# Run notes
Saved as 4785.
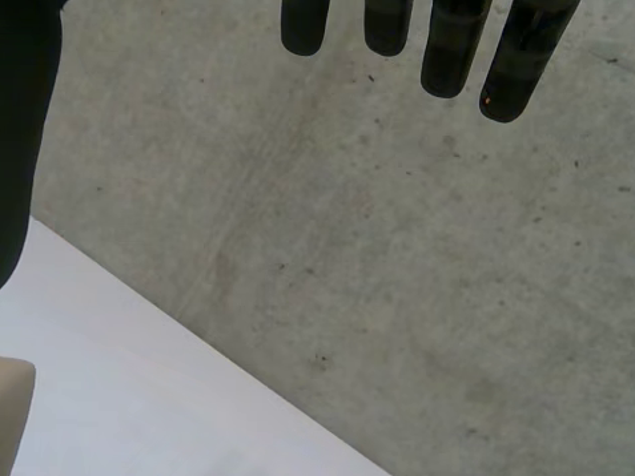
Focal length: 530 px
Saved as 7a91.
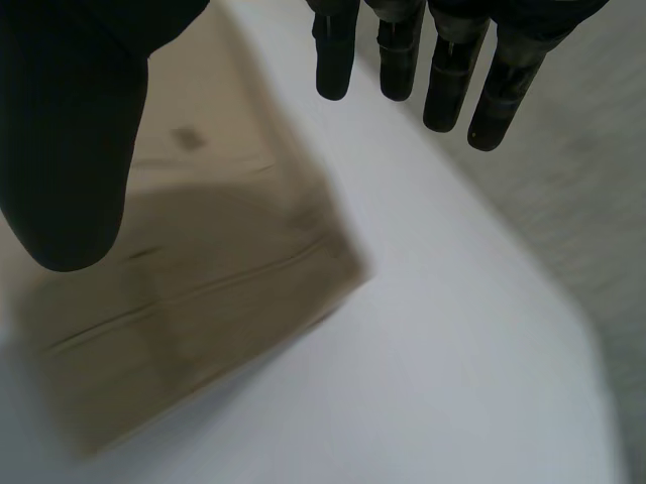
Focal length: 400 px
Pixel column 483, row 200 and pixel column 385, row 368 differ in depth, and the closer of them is pixel column 385, row 368.
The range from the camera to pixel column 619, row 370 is 25.0 inches.
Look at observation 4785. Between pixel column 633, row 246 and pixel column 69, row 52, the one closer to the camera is pixel column 633, row 246.
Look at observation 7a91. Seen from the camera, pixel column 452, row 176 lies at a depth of 25.9 inches.
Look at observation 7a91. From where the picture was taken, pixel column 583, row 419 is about 20.3 inches away.
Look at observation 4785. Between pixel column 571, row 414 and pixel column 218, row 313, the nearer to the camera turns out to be pixel column 571, row 414.
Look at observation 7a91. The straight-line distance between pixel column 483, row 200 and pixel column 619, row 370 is 13.8 inches.
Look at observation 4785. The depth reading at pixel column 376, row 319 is 26.8 inches.
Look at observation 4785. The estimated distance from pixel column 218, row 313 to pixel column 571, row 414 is 18.1 inches.
